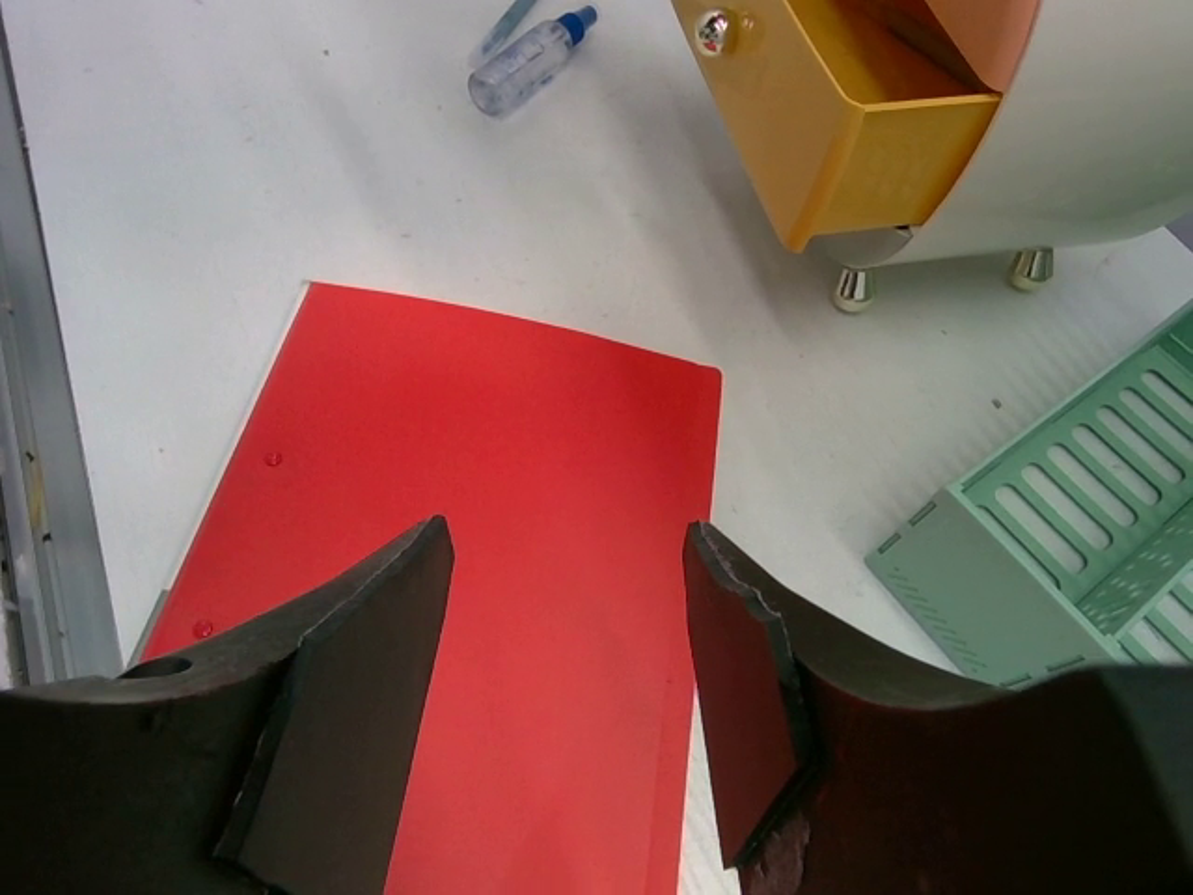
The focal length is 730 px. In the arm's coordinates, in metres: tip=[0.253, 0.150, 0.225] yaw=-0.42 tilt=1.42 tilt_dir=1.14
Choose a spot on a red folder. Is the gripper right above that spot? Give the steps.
Red folder: at (562, 446)
Spot straight below the gripper: (540, 726)
Error right in the picture ~ 0.005 m
Error up in the picture ~ 0.143 m
Picture right, in the arm's axes = (cos(yaw), sin(yaw)) = (cos(-0.42), sin(-0.42)) = (0.913, -0.408)
Picture up, in the arm's axes = (-sin(yaw), cos(yaw)) = (0.408, 0.913)
Move = error right * picture right + error up * picture up = 0.005 * (0.913, -0.408) + 0.143 * (0.408, 0.913) = (0.063, 0.129) m
Target = tip + move = (0.253, 0.150) + (0.063, 0.129) = (0.316, 0.279) m
Distance to move = sqrt(0.063**2 + 0.129**2) = 0.144 m
Lined up (within 0.02 m)? 0.144 >= 0.02, so no
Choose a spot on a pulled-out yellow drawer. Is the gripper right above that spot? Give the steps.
Pulled-out yellow drawer: at (854, 131)
Spot straight below the gripper: (540, 726)
Error right in the picture ~ 0.112 m
Error up in the picture ~ 0.199 m
Picture right, in the arm's axes = (cos(yaw), sin(yaw)) = (cos(-0.42), sin(-0.42)) = (0.913, -0.408)
Picture up, in the arm's axes = (-sin(yaw), cos(yaw)) = (0.408, 0.913)
Move = error right * picture right + error up * picture up = 0.112 * (0.913, -0.408) + 0.199 * (0.408, 0.913) = (0.183, 0.136) m
Target = tip + move = (0.253, 0.150) + (0.183, 0.136) = (0.436, 0.286) m
Distance to move = sqrt(0.183**2 + 0.136**2) = 0.228 m
Lined up (within 0.02 m)? 0.228 >= 0.02, so no
